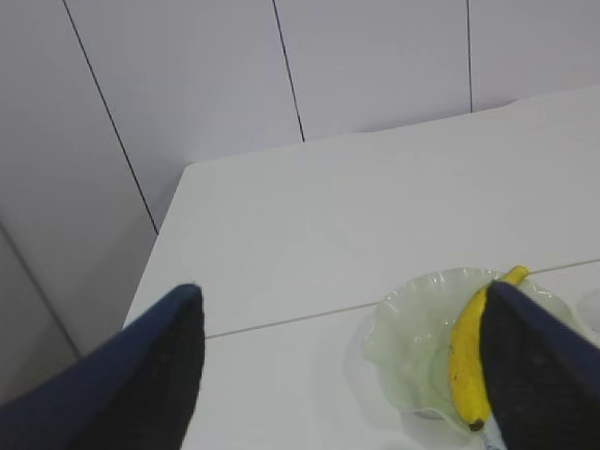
Q: Please report the left/right offset of the banana at [471, 351] from the gripper. Use millimetres. Answer in JSON. Count right as positive.
A: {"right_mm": 135}
Q: wrist view, how much up or down to line the jaws with the banana at [471, 351]? Use millimetres. Answer in JSON. Count up as positive.
A: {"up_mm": -265}
Q: How far forward along the gripper's pointing direction does the banana at [471, 351] sit relative to the gripper's fingertips? Use millimetres. Answer in JSON.
A: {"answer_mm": 317}
